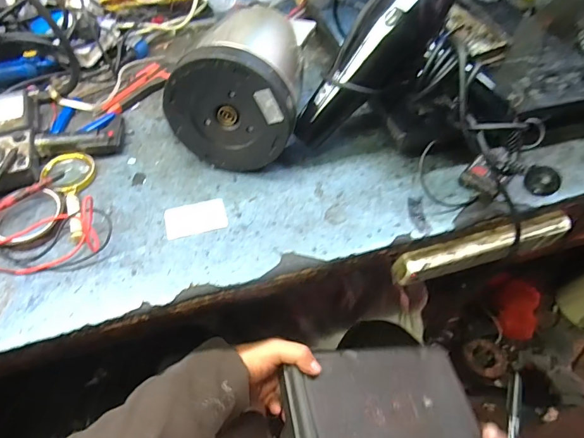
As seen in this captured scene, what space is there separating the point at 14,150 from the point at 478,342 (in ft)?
3.94

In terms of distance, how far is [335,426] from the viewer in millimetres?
462

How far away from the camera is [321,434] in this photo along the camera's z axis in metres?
0.45

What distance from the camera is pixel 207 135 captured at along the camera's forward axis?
0.49 m

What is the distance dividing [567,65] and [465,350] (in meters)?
0.83

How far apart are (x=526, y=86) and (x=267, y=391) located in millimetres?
527

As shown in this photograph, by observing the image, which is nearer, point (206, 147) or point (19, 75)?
point (206, 147)

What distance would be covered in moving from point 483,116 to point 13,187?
567mm

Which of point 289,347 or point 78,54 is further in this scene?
point 78,54

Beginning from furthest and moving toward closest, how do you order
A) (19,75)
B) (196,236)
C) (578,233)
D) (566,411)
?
(566,411)
(578,233)
(19,75)
(196,236)

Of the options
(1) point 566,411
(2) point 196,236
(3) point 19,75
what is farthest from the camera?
(1) point 566,411

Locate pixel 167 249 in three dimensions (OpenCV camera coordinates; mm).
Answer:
(-146, 36, 452)

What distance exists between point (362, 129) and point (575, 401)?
1036mm

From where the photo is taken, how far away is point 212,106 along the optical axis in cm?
46.4

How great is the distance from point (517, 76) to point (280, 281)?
42.5 centimetres

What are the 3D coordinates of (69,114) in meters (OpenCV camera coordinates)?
(-0.347, -0.164, 0.591)

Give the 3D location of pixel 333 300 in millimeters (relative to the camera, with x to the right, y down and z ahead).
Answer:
(96, 194, 972)

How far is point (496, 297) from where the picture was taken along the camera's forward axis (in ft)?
4.10

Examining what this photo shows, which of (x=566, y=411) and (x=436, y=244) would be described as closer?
(x=436, y=244)

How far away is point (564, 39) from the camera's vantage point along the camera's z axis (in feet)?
2.14

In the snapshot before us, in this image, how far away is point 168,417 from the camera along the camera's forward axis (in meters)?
0.39

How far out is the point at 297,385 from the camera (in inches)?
19.02

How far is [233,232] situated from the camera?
47.0 centimetres
